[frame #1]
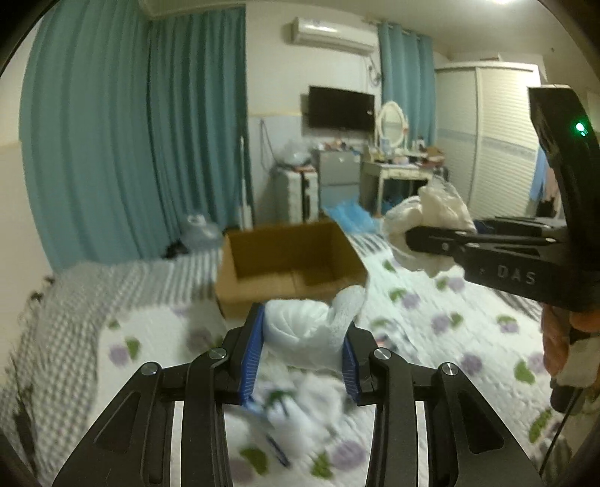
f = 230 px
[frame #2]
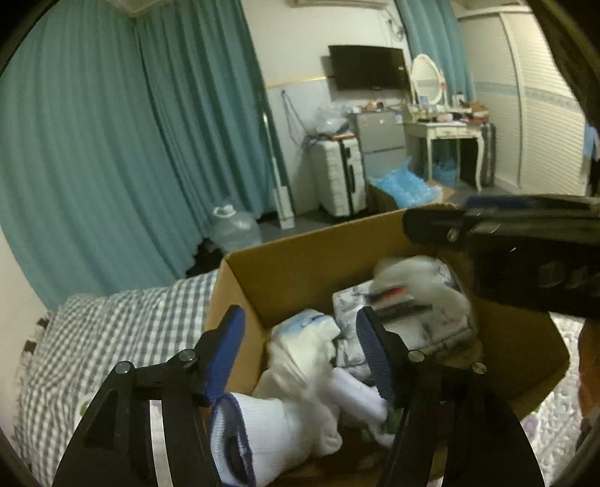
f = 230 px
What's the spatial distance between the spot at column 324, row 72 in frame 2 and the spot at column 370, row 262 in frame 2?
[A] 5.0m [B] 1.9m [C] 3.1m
[B] 1.9m
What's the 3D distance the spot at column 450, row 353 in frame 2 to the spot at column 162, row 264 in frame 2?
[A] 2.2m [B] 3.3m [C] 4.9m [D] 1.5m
[D] 1.5m
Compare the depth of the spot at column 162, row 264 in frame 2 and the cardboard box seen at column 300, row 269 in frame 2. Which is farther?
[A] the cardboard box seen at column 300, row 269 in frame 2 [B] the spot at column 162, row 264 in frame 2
[B] the spot at column 162, row 264 in frame 2
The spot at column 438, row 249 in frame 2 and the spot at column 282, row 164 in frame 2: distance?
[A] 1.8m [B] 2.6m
[A] 1.8m
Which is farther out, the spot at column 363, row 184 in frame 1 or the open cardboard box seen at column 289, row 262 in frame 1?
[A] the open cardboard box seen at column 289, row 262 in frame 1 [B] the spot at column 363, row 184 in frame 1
[B] the spot at column 363, row 184 in frame 1
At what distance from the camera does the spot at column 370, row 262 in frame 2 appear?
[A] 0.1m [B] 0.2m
[B] 0.2m
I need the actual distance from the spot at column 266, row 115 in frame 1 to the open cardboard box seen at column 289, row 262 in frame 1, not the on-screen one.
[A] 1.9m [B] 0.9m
[A] 1.9m
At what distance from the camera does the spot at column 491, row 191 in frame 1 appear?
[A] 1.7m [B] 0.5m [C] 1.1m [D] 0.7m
[A] 1.7m
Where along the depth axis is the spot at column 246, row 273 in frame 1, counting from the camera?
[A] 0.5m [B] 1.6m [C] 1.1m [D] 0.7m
[A] 0.5m
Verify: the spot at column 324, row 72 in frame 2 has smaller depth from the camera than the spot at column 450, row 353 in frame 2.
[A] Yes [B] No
[B] No
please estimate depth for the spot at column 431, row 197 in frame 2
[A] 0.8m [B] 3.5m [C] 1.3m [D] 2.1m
[C] 1.3m
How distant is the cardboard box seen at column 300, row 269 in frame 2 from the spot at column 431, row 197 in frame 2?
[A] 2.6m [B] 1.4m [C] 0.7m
[B] 1.4m
